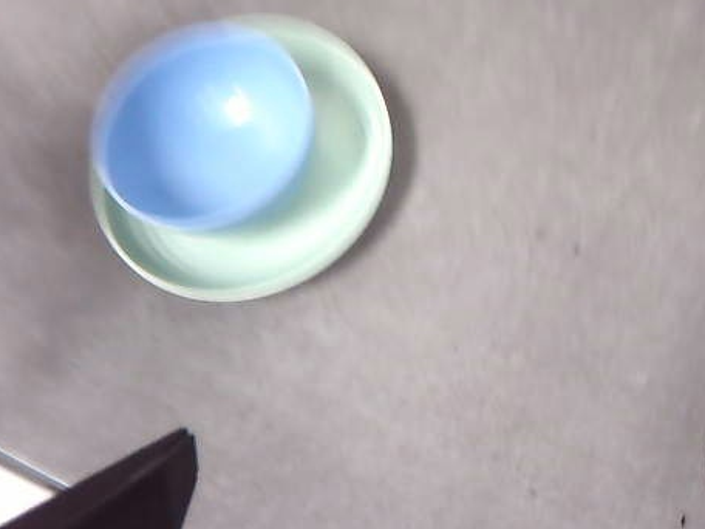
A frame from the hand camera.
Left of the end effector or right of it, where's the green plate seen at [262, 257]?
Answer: left
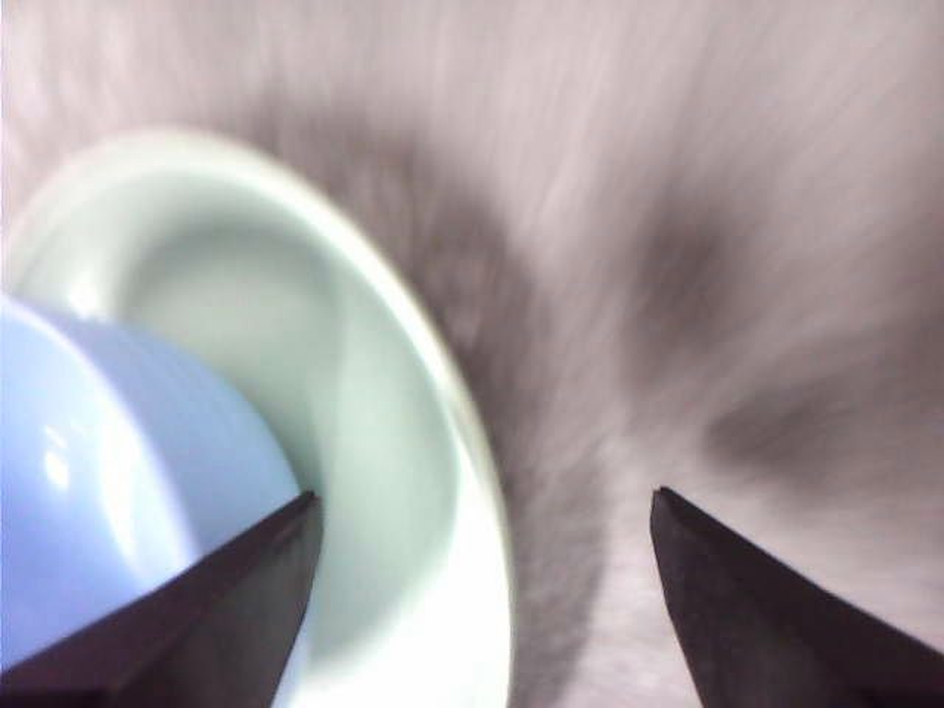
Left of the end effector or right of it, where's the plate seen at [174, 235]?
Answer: left
